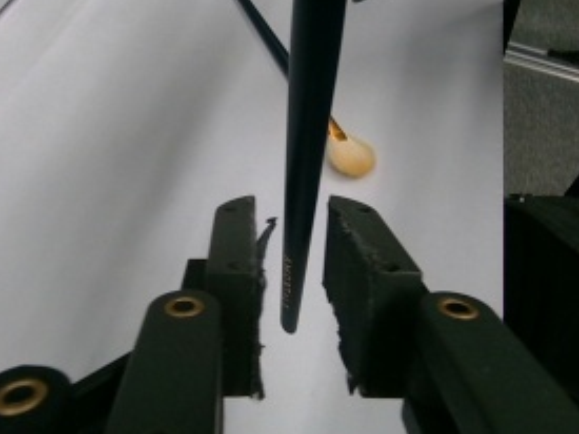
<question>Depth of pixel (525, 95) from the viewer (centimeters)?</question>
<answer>121.2 centimeters</answer>
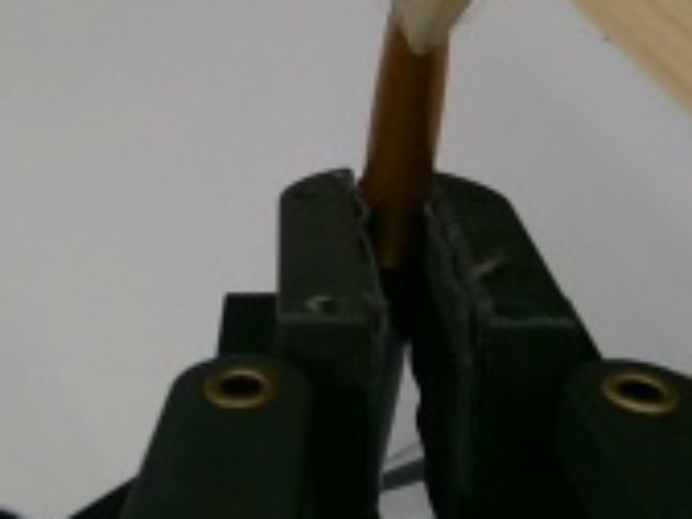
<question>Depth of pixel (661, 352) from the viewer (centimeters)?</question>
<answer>33.8 centimeters</answer>
